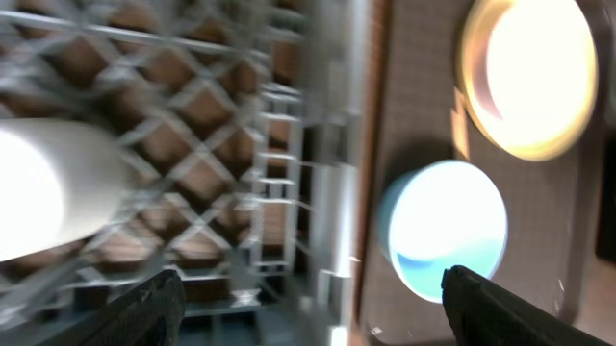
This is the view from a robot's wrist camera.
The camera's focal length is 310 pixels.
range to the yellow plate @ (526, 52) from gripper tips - 36 cm.
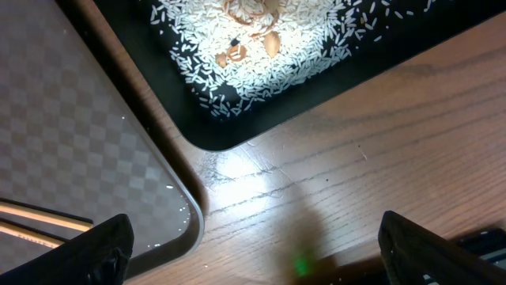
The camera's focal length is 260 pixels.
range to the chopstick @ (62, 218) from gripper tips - 23 cm.
